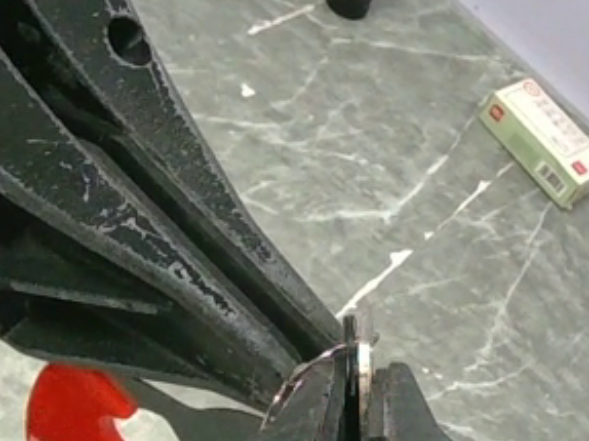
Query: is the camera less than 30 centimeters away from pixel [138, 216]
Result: Yes.
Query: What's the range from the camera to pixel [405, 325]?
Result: Roughly 56.3 centimeters.
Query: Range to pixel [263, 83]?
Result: Roughly 65.7 centimeters.
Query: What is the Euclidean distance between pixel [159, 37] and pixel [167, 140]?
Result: Roughly 51.7 centimeters.
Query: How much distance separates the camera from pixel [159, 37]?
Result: Roughly 65.0 centimeters.
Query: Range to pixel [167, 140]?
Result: Roughly 15.4 centimeters.
